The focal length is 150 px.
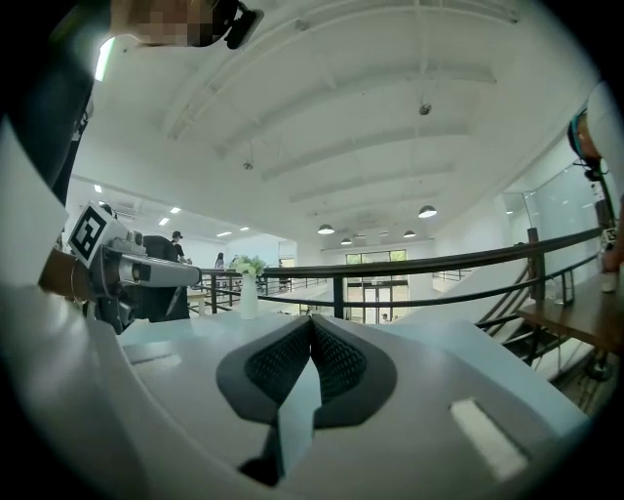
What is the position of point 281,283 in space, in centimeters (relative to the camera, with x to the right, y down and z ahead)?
(-124.9, 149.5, 564.5)

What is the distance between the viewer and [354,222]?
20.639 feet

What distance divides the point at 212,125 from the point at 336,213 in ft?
15.974

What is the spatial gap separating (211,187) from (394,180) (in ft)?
16.317

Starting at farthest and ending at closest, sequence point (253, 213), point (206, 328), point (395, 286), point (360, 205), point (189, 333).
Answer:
point (395, 286)
point (360, 205)
point (253, 213)
point (206, 328)
point (189, 333)

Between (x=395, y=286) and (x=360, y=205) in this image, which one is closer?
(x=360, y=205)

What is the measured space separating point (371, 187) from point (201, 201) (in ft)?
15.623

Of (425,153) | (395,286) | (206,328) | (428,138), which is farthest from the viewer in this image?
(395,286)

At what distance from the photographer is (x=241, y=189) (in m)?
3.626

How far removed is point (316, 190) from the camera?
4771mm

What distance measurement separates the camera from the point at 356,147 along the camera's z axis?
2956 millimetres

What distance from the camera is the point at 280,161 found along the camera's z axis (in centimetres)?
342.6

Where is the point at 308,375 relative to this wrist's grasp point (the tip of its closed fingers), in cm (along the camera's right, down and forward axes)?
(-0.4, 26.9, 19.1)

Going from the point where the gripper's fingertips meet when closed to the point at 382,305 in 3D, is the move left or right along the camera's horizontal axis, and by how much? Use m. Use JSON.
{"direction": "right", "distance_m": 0.405}

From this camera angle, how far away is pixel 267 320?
2.227 feet

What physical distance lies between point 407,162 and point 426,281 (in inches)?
187.49

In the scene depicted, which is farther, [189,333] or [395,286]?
[395,286]

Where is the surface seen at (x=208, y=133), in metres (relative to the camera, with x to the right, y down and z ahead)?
(-2.078, -2.224, 2.141)

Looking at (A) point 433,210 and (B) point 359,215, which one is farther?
(B) point 359,215

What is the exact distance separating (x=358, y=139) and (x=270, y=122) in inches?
74.03

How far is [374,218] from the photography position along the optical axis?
589.6 cm

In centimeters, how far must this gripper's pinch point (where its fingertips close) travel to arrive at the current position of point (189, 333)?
65.4

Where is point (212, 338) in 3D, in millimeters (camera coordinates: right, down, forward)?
(-377, 346, 436)

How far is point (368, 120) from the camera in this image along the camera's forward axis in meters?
2.306

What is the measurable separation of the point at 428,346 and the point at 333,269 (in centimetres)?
61.0

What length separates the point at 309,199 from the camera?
16.694 ft

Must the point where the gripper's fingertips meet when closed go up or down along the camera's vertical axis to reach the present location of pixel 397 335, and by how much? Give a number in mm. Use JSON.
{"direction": "down", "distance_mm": 258}
